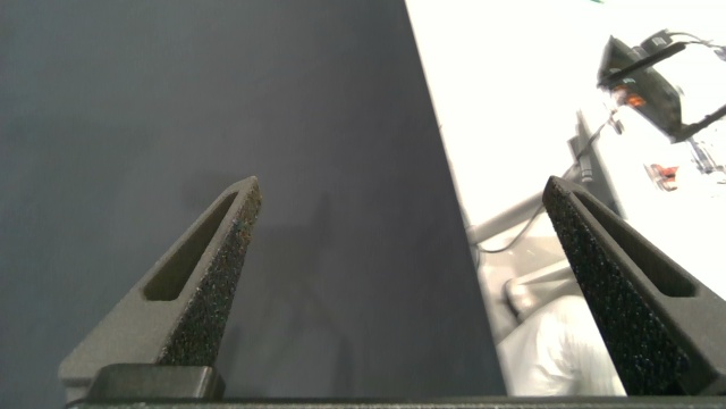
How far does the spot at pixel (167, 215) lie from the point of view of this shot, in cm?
33.6 centimeters
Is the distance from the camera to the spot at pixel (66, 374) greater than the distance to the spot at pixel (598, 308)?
no
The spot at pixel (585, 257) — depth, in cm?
10.0 centimeters
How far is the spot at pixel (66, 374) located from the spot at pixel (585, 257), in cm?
11.9 centimeters
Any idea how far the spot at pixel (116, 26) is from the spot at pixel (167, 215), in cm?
22.6 centimeters
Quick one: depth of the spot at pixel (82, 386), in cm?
6.5 centimeters
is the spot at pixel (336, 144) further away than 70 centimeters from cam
no
